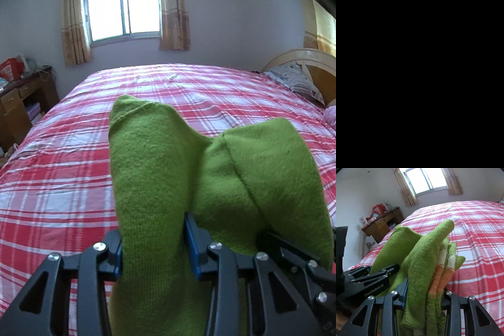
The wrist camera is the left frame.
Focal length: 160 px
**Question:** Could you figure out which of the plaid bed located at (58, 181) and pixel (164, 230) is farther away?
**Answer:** the plaid bed located at (58, 181)

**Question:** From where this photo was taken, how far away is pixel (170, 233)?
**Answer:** 9.3 cm

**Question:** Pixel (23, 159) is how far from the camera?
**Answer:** 24.4 cm

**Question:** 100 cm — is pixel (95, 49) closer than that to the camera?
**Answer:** nope

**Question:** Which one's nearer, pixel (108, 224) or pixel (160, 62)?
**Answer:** pixel (108, 224)

